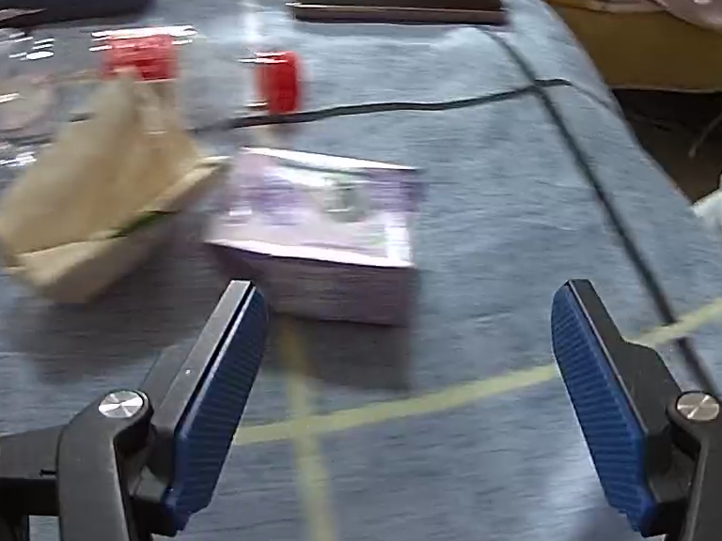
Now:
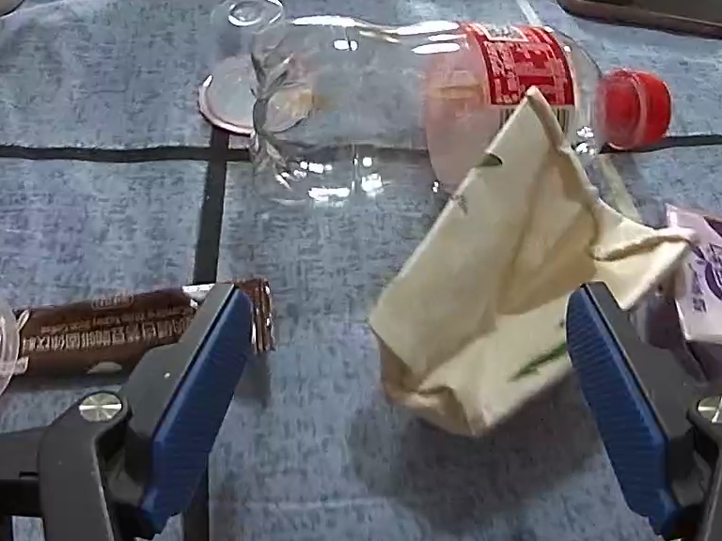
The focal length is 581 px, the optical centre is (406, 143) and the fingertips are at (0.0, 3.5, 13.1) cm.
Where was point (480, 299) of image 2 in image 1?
[74, 211]
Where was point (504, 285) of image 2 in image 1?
[102, 206]
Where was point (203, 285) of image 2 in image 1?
out of view
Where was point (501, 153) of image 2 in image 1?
[89, 112]
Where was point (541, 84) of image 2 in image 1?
[141, 65]
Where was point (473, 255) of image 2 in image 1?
[61, 176]
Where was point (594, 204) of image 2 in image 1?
[161, 146]
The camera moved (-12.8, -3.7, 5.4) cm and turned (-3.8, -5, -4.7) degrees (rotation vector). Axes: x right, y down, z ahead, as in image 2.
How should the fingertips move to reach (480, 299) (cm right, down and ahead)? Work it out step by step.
Same point in image 1: (74, 211)
Lens distortion: too large to triangulate
Estimated depth ≈ 13.7 cm
Right of the camera = (x − centre x) × depth / focal length = (480 − 406) × 13.7 / 581 = 1.7 cm
Down from the camera = (y − centre y) × depth / focal length = (299 − 143) × 13.7 / 581 = 3.7 cm
Offset = (right, down, depth) − fingertips = (1.7, 3.7, 13.7) − (0.0, 3.5, 13.1) = (1.7, 0.2, 0.6) cm
Is that point where the fingertips would close? maybe
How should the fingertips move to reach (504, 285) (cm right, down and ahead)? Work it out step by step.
Same point in image 1: (102, 206)
Lens distortion: too large to triangulate
Estimated depth ≈ 14.4 cm
Right of the camera = (x − centre x) × depth / focal length = (504 − 406) × 14.4 / 581 = 2.4 cm
Down from the camera = (y − centre y) × depth / focal length = (285 − 143) × 14.4 / 581 = 3.5 cm
Offset = (right, down, depth) − fingertips = (2.4, 3.5, 14.4) − (0.0, 3.5, 13.1) = (2.4, 0.0, 1.3) cm
Is that point where the fingertips would close? maybe
